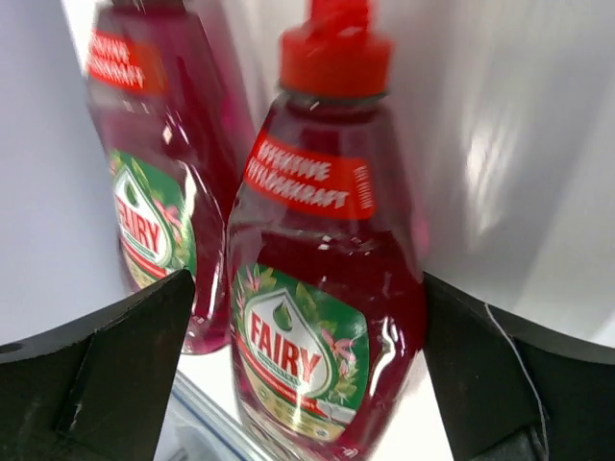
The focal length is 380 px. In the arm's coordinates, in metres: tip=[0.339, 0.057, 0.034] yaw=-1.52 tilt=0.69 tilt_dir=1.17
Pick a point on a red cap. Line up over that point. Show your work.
Red cap: at (333, 58)
Where the gripper would land: (304, 282)
Offset right in the picture ≈ 0.012 m
Offset up in the picture ≈ 0.084 m
Picture right, in the arm's axes = (cos(yaw), sin(yaw)) = (cos(-1.52), sin(-1.52)) = (0.051, -0.999)
Picture up, in the arm's axes = (-sin(yaw), cos(yaw)) = (0.999, 0.051)
Move = offset right × picture right + offset up × picture up = 0.012 × (0.051, -0.999) + 0.084 × (0.999, 0.051) = (0.085, -0.008) m
Goal = tip + move = (0.339, 0.057) + (0.085, -0.008) = (0.424, 0.049) m
Length of the move = √(0.085² + (-0.008)²) = 0.085 m
Lined up before moving (within 0.02 m)? 0.085 ≥ 0.02, so no
